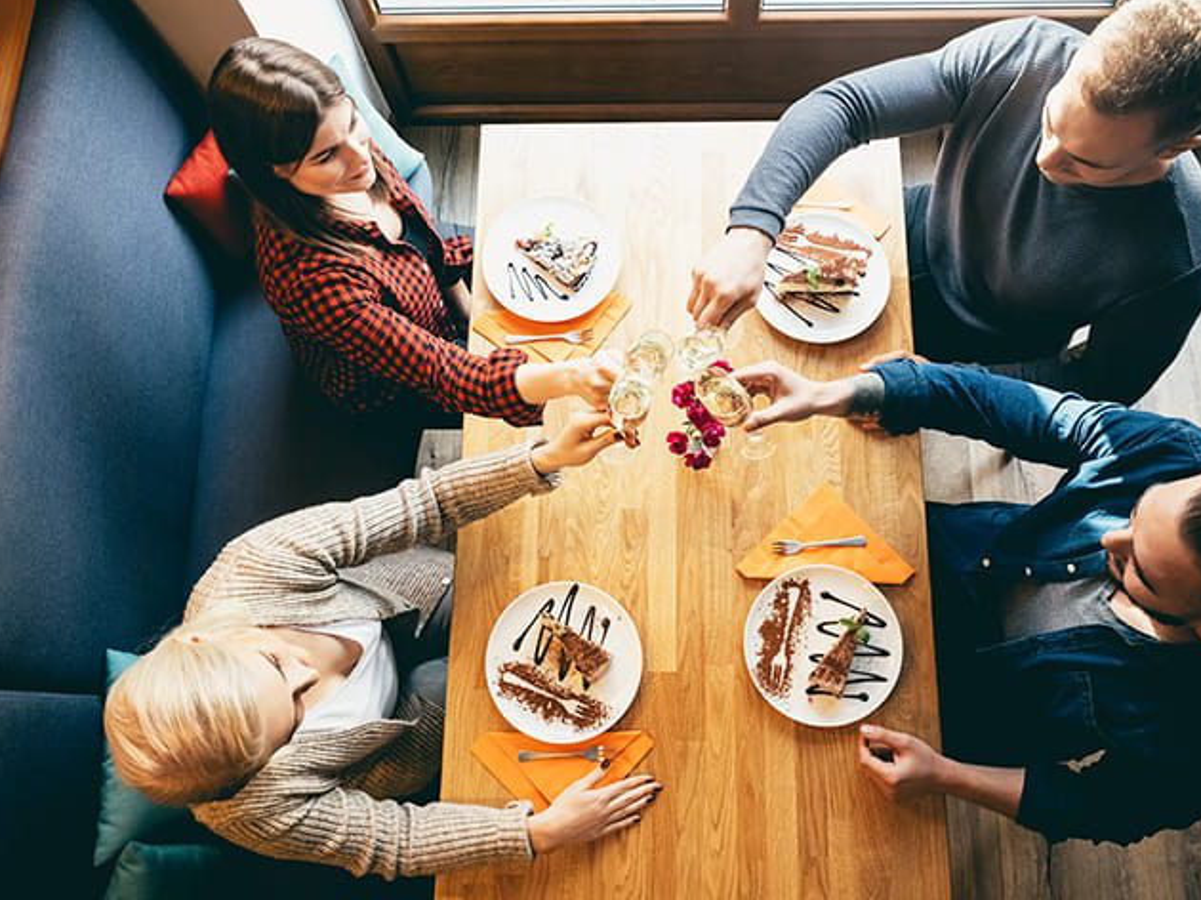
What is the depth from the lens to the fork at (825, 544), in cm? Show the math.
Opposite edges: (771, 548), (868, 543)
Physical span parallel to the image plane ≈ 17.8 cm
Span in pixels = √((868 − 771)² + (548 − 543)²) = 97 px
Focal length ≈ 930 px
Depth = focal length × physical span ÷ span in pixels = 930 × 17.8 ÷ 97 = 170.7 cm
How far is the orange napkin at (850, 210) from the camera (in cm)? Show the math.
Opposite edges: (801, 198), (890, 229)
Physical span parallel to the image plane ≈ 19.2 cm
Span in pixels = √((890 − 801)² + (229 − 198)²) = 94 px
Depth = focal length × physical span ÷ span in pixels = 930 × 19.2 ÷ 94 = 190.0 cm
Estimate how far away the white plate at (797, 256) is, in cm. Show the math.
Opposite edges: (822, 208), (822, 346)
Physical span parallel to the image plane ≈ 27.0 cm
Span in pixels = 346 − 208 = 138 px
Depth = focal length × physical span ÷ span in pixels = 930 × 27.0 ÷ 138 = 182.0 cm
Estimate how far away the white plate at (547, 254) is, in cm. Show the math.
Opposite edges: (477, 262), (618, 262)
Physical span parallel to the image plane ≈ 28.6 cm
Span in pixels = 618 − 477 = 141 px
Depth = focal length × physical span ÷ span in pixels = 930 × 28.6 ÷ 141 = 188.6 cm
